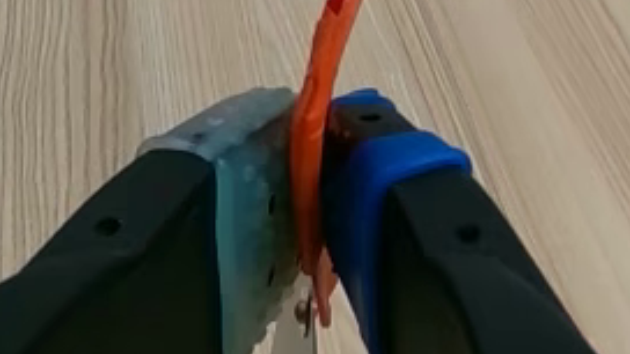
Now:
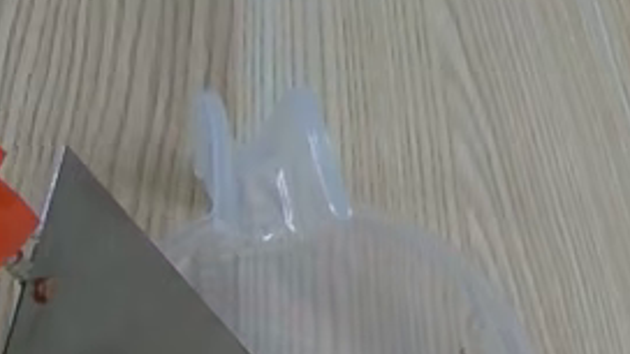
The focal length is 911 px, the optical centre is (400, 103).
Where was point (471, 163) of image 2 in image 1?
out of view
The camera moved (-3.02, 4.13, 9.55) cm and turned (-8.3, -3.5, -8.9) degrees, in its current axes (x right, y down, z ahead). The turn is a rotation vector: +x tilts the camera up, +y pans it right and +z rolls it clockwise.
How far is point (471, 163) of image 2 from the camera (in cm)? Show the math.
Match in image 1: out of view, so can't triangulate
Depth by eye ≈ 31.9 cm
